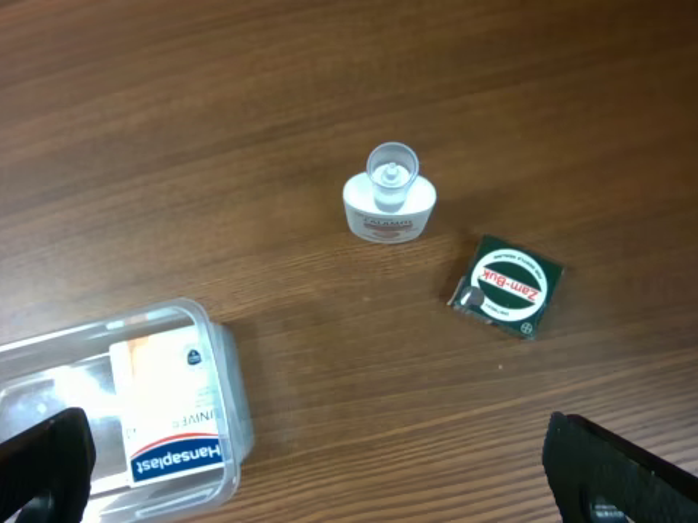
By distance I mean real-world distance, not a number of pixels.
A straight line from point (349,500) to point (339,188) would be 25.9 cm long.
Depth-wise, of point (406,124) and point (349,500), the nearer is point (349,500).
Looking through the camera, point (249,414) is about 38.6 cm away.
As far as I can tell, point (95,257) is 42.0 cm from the camera.
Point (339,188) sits 42.1 cm from the camera.
